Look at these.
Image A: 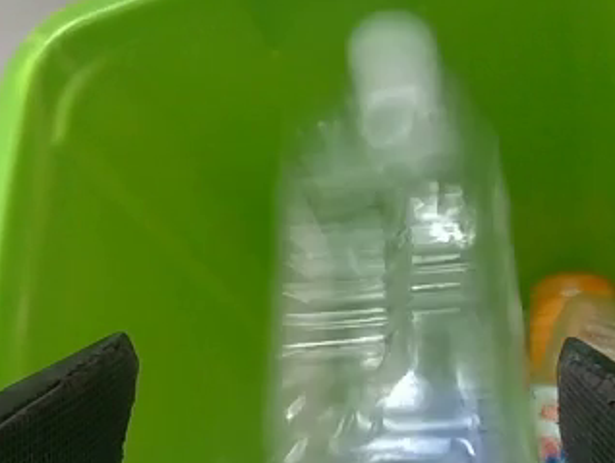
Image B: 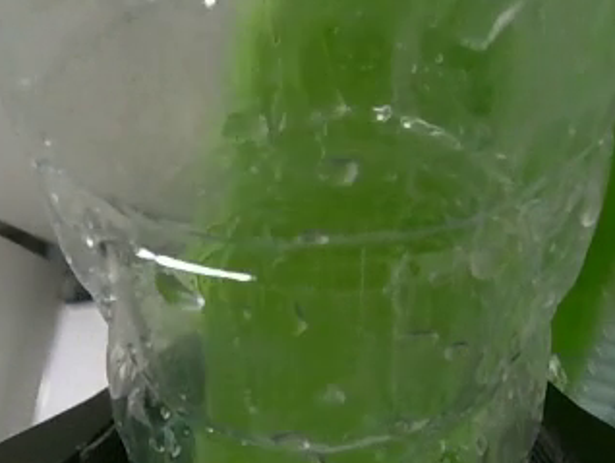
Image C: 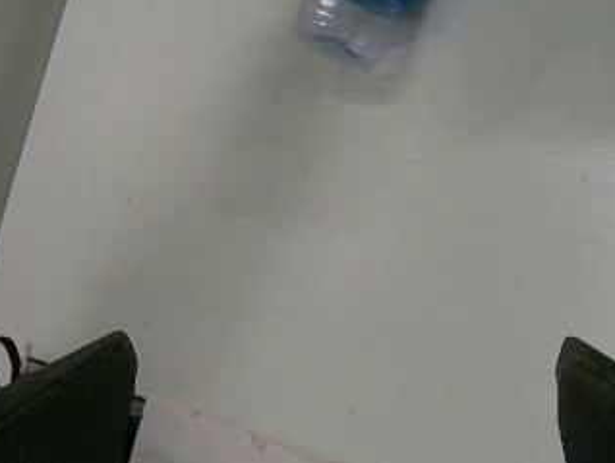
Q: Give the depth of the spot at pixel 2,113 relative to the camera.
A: Around 96.8 cm.
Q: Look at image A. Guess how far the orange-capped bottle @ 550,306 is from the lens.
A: Depth: 48.9 cm.
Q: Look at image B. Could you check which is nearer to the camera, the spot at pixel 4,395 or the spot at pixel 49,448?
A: The spot at pixel 49,448 is closer to the camera.
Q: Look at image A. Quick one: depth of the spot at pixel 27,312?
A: I'd estimate 29.7 cm.
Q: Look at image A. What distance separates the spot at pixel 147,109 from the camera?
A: It's roughly 38.5 cm from the lens.
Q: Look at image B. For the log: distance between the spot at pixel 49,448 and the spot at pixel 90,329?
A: The distance is about 88.6 cm.
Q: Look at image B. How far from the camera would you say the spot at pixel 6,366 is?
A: Depth: 98.9 cm.
